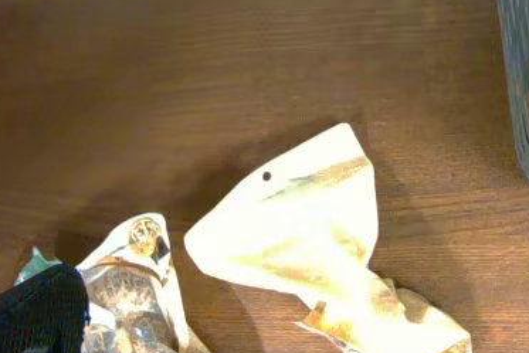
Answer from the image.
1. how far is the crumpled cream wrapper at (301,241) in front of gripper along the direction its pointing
In the gripper's forward direction, the gap from the tips to the crumpled cream wrapper at (301,241) measures 8 in.
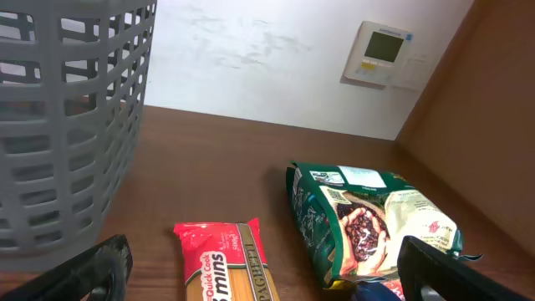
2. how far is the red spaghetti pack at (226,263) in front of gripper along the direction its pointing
In the gripper's forward direction, the gap from the tips to the red spaghetti pack at (226,263) measures 4 in.
